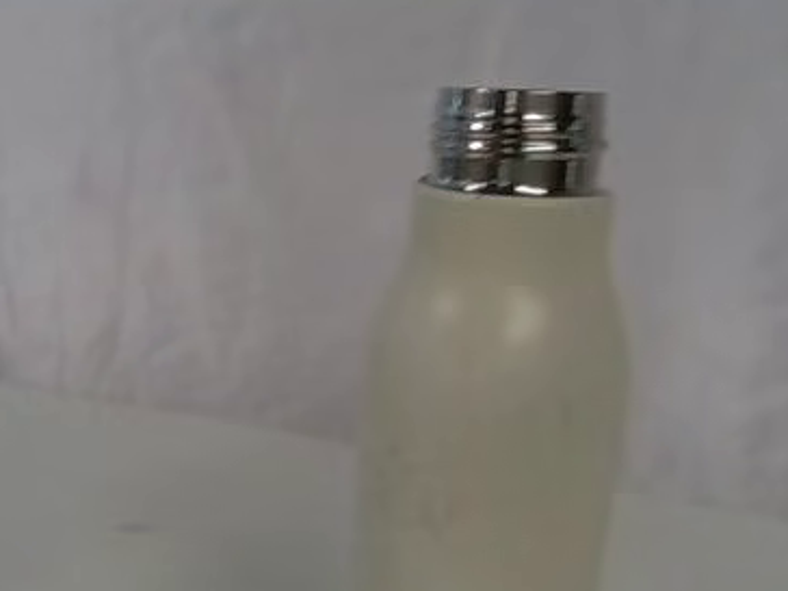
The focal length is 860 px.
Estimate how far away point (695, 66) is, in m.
0.495
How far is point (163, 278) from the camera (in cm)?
66.7
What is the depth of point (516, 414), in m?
0.186
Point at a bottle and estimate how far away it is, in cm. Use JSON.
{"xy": [498, 351], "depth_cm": 18.5}
